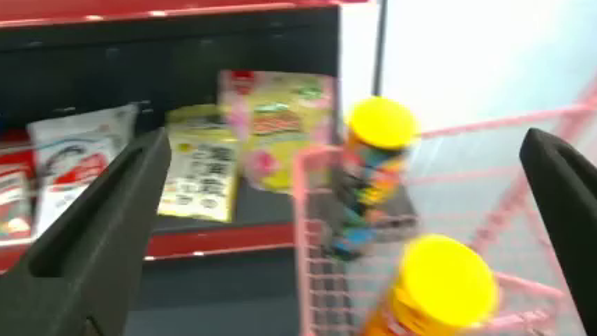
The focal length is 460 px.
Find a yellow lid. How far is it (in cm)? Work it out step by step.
Pixel: (382, 120)
Opposite edges: (351, 113), (414, 133)
Size in the image = √((414 − 351)² + (133 − 113)²) = 66 px
True size ≈ 6.2 cm
Distance from the camera = focal length × true size ÷ size in the image = 460 × 6.2 ÷ 66 = 43.2 cm
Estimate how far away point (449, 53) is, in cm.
197.3
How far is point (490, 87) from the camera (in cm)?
182.2
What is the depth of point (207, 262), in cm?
108.6
